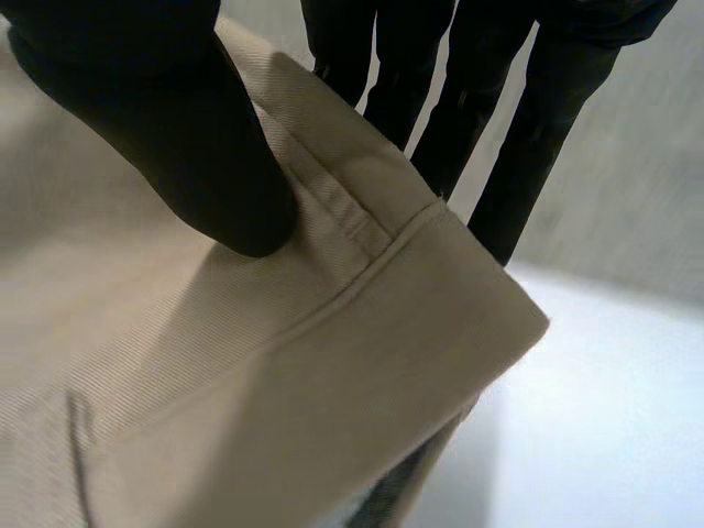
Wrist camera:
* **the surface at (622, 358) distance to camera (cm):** 38.7
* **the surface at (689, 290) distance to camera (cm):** 49.6
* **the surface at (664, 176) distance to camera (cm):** 47.1
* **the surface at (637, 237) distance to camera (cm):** 49.9
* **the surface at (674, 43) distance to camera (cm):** 43.4
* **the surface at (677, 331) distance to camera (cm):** 45.5
